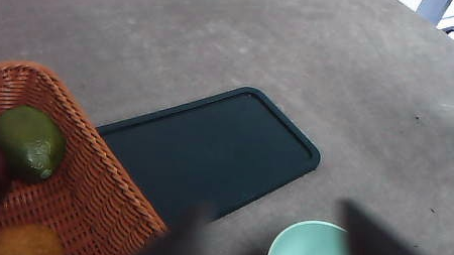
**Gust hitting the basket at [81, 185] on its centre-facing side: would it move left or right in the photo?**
Left

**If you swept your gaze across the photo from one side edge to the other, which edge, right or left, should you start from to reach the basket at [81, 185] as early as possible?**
Left

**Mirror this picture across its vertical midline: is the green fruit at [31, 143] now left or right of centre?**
Right

